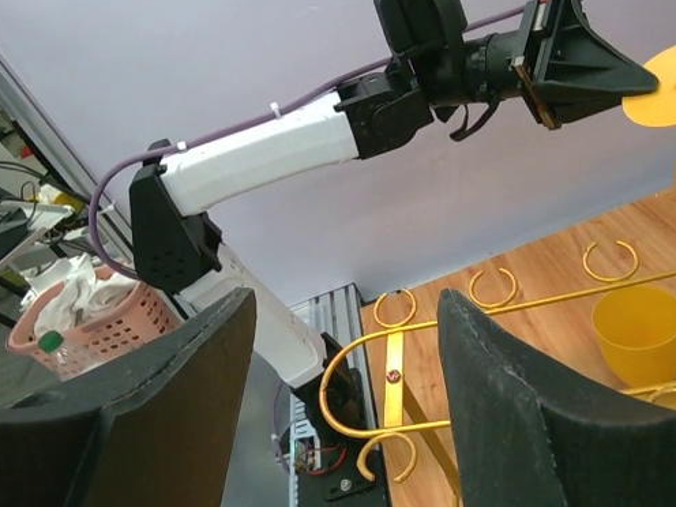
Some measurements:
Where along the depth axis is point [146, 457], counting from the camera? The camera is 8.0 cm from point [146, 457].
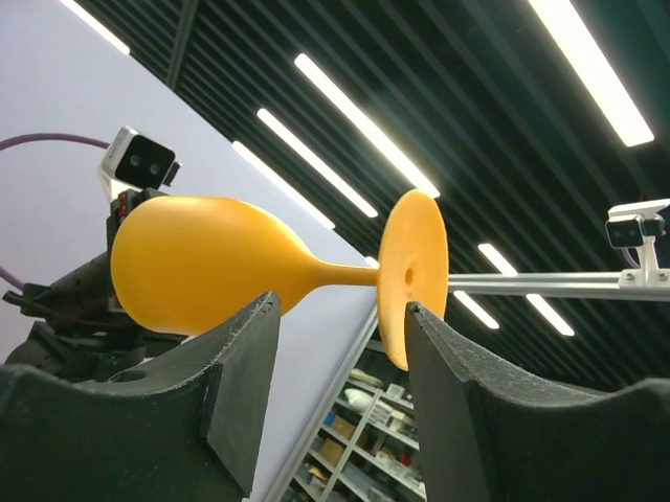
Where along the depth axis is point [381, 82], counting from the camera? The camera is 217.3 cm from point [381, 82].
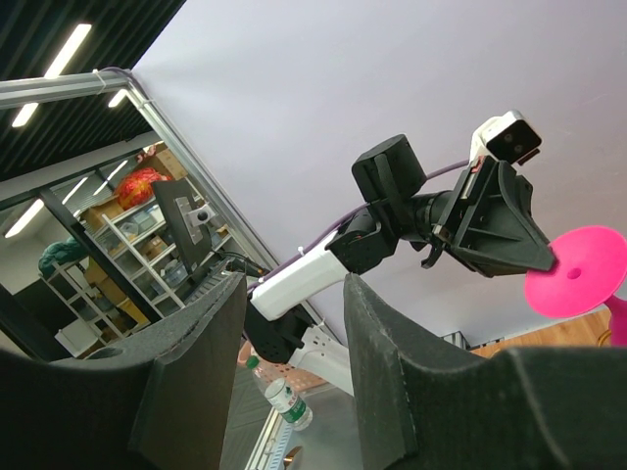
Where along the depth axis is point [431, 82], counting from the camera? The camera is 67.9 cm from point [431, 82].
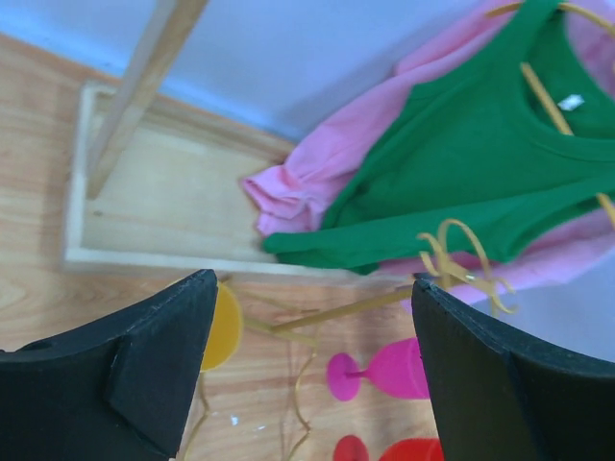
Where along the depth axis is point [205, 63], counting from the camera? The camera is 57.7 cm from point [205, 63].
